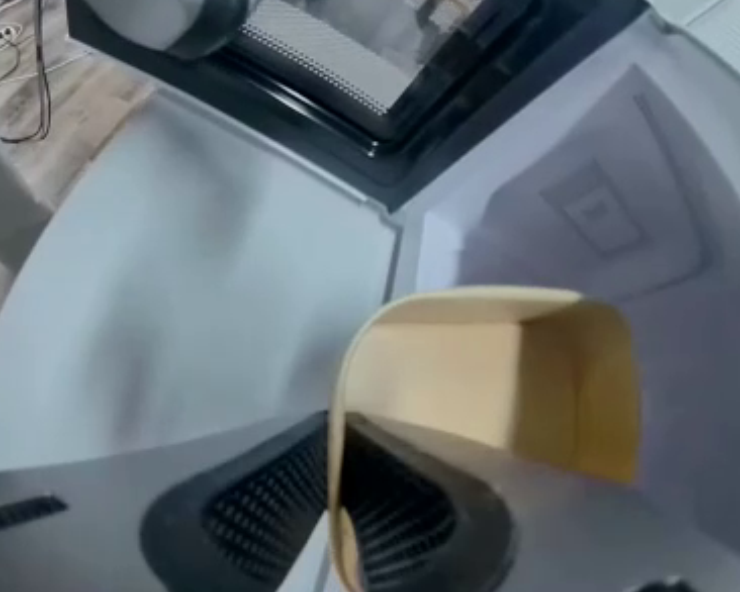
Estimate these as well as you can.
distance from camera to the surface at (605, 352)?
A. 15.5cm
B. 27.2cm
A
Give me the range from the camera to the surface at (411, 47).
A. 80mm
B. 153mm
B
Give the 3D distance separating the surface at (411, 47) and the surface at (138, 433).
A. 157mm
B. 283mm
B
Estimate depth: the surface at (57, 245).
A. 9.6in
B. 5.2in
B
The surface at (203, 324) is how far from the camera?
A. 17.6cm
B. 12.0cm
A
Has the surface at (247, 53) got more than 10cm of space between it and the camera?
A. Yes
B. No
A
